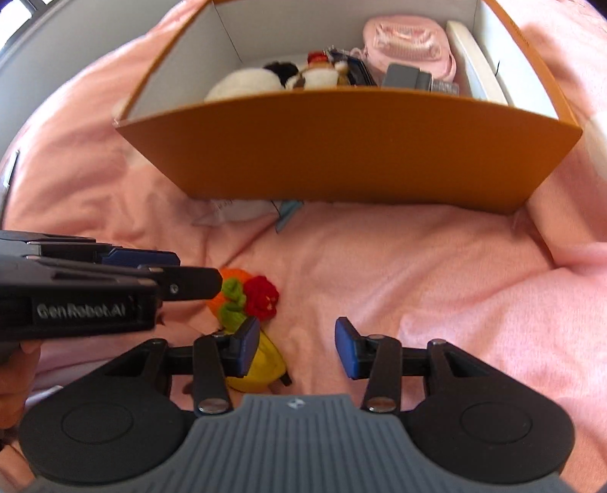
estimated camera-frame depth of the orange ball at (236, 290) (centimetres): 19
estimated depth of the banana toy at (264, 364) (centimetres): 18
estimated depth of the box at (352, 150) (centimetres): 16
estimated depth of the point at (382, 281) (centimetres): 18
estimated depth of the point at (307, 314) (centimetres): 20
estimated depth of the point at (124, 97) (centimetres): 23
